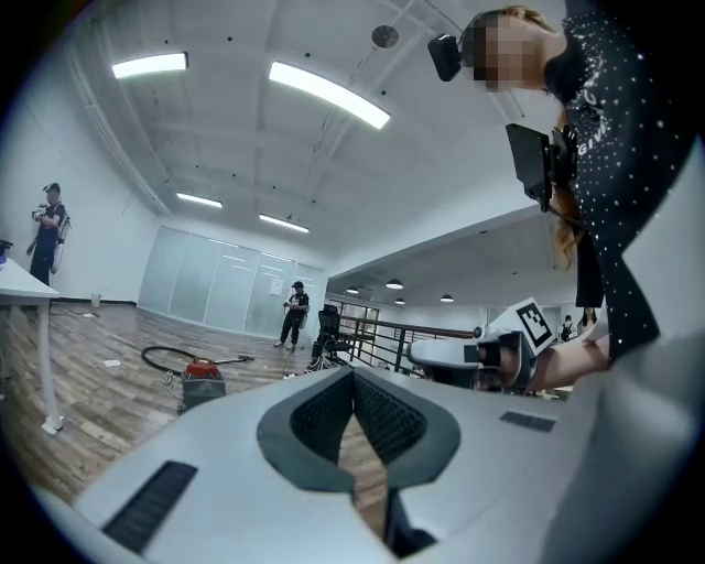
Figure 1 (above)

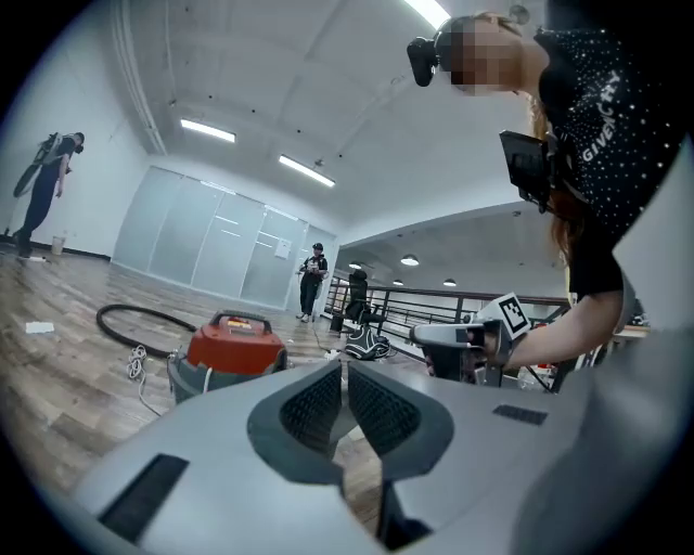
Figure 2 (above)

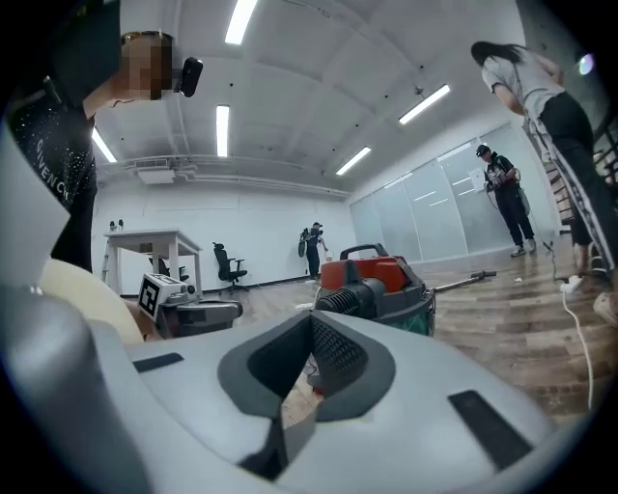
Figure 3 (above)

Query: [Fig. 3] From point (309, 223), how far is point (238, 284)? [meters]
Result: 2.95
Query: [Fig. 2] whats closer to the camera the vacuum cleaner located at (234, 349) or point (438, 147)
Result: vacuum cleaner located at (234, 349)
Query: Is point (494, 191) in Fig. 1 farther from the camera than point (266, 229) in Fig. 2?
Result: Nope.
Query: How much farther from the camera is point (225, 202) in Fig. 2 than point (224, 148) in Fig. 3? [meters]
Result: 0.79
